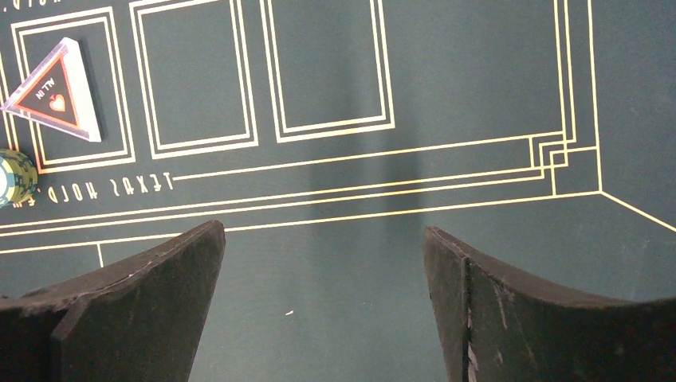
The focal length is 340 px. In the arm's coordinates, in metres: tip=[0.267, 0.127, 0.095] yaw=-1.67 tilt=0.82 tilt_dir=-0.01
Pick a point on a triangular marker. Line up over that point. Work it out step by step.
Triangular marker: pixel (50, 99)
Going straight down, the gripper lands at: (339, 208)
Error right in the image ≈ -0.199 m
Error up in the image ≈ 0.077 m
Image right, in the arm's axes = (cos(yaw), sin(yaw)) = (cos(-1.67), sin(-1.67)) = (-0.099, -0.995)
Image up, in the arm's axes = (-sin(yaw), cos(yaw)) = (0.995, -0.099)
Move = error right · image right + error up · image up = -0.199 · (-0.099, -0.995) + 0.077 · (0.995, -0.099) = (0.096, 0.190) m
New position = tip + move = (0.267, 0.127) + (0.096, 0.190) = (0.363, 0.317) m
Length of the move = √(0.096² + 0.190²) = 0.213 m
Already lined up (within 0.02 m)? 0.213 ≥ 0.02, so no
